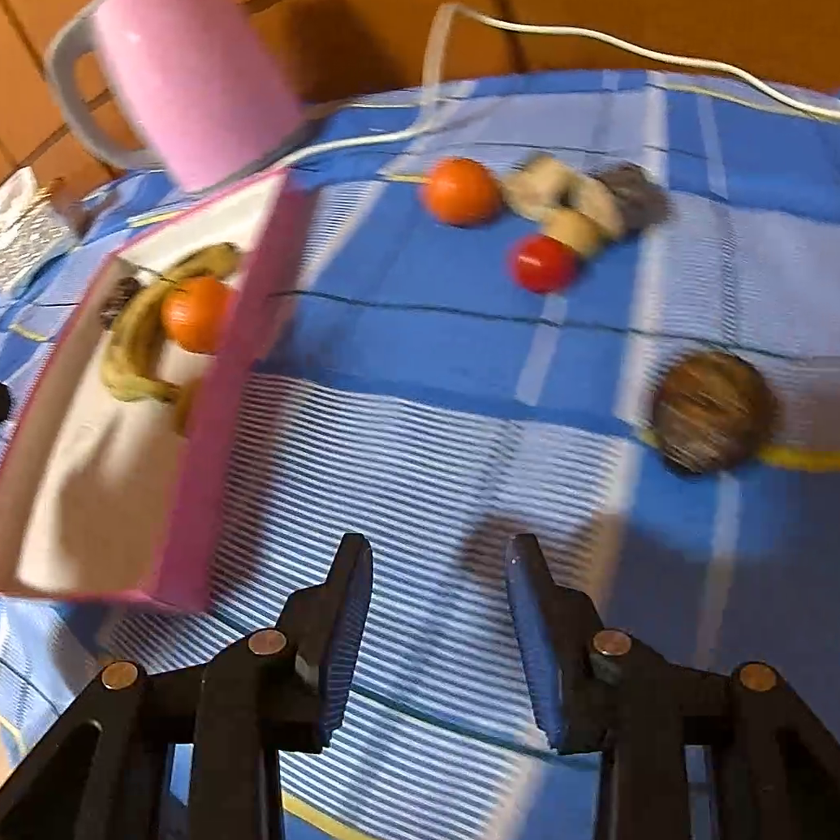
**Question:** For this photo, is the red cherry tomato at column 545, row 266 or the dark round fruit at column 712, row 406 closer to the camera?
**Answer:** The dark round fruit.

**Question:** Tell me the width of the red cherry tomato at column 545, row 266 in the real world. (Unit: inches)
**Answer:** 1.1 inches.

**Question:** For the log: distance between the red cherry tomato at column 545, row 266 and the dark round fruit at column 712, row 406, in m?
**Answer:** 0.096 meters.

